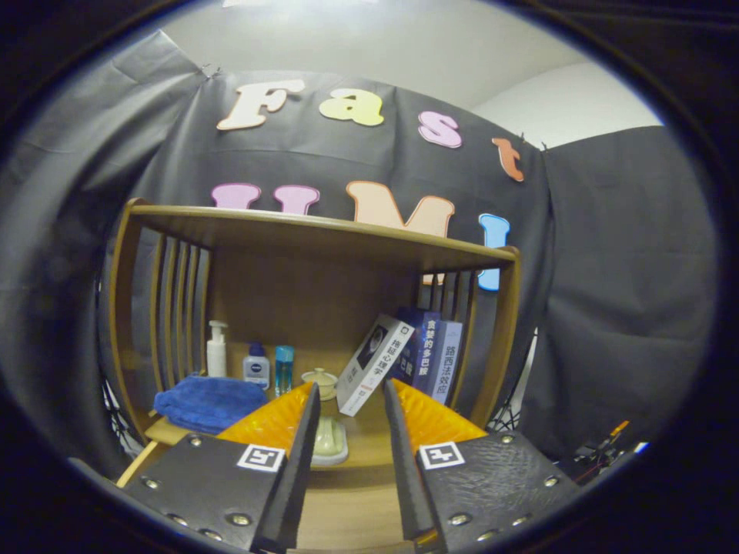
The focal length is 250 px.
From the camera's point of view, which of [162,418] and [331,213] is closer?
[162,418]

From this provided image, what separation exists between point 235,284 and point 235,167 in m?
0.39

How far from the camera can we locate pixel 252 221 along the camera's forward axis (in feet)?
0.87

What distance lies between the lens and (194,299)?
44.6cm

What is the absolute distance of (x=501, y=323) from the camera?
1.144ft

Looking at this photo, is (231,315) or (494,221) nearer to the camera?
(231,315)

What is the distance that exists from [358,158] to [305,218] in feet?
1.79

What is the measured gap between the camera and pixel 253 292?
56.8cm

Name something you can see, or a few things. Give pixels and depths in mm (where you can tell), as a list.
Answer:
- small pale lidded ceramic cup [320, 382]
- slim clear-blue bottle [284, 370]
- white-and-black book [373, 363]: 455 mm
- dark cloth wall [610, 308]
- white pump bottle [217, 348]: 458 mm
- folded blue cloth [208, 402]: 303 mm

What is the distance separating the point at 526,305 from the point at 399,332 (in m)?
0.71

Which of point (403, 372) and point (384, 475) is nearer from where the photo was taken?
point (384, 475)

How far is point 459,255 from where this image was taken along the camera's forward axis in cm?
36.4

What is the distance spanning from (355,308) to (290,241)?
31.2cm

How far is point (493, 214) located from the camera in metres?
0.85

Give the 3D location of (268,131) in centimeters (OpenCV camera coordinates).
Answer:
(-30.6, -53.2, 61.9)

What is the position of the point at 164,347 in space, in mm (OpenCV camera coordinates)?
(-375, 145, 332)

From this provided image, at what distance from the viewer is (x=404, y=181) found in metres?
0.74

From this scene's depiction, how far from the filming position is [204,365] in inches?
18.30
